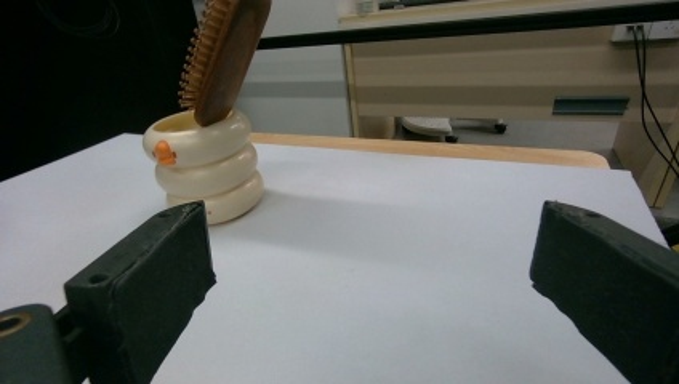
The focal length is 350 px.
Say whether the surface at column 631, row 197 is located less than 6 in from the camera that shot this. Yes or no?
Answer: no
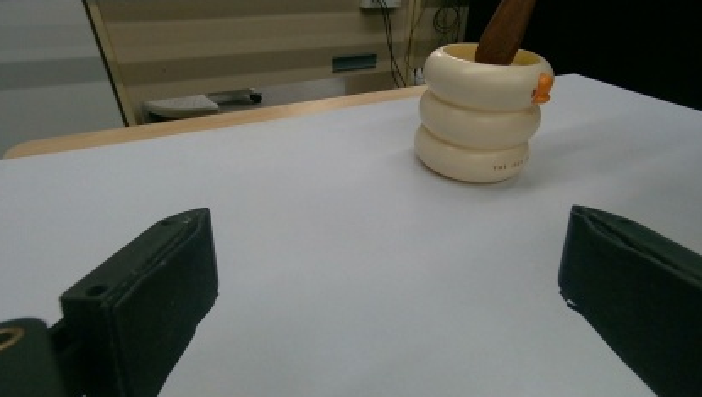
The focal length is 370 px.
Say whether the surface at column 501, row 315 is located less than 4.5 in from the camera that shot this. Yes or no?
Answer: no
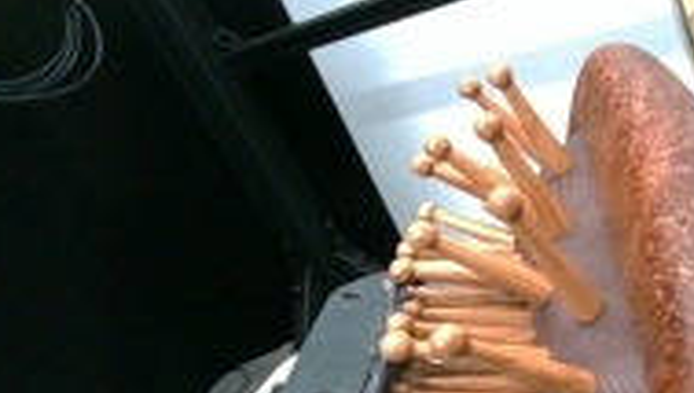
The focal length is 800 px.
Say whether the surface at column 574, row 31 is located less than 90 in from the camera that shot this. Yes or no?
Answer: yes
